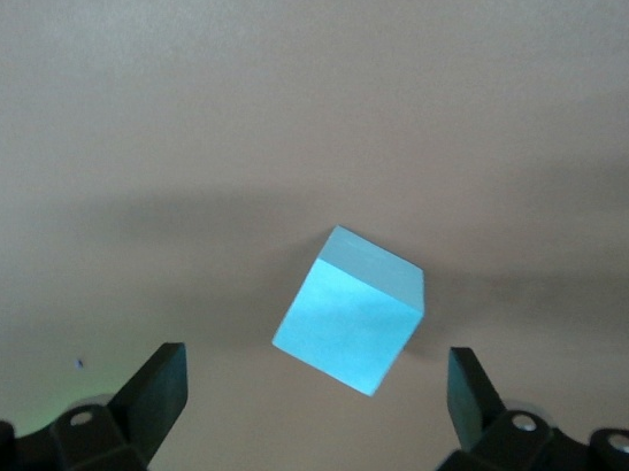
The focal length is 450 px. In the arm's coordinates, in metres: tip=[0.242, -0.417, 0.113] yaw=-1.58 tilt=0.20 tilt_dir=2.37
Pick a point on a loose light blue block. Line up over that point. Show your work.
Loose light blue block: at (350, 311)
Spot straight below the gripper: (343, 292)
Gap right in the picture ≈ 0.003 m
Gap up in the picture ≈ -0.011 m
Picture right, in the arm's axes = (cos(yaw), sin(yaw)) = (cos(-1.58), sin(-1.58)) = (-0.009, -1.000)
Picture up, in the arm's axes = (-sin(yaw), cos(yaw)) = (1.000, -0.009)
Move = gap right * picture right + gap up * picture up = 0.003 * (-0.009, -1.000) + (-0.011) * (1.000, -0.009) = (-0.011, -0.003) m
Goal = tip + move = (0.242, -0.417) + (-0.011, -0.003) = (0.231, -0.420) m
Length of the move = sqrt((-0.011)^2 + (-0.003)^2) = 0.011 m
Lined up before moving (within 0.02 m)? 0.011 < 0.02, so yes
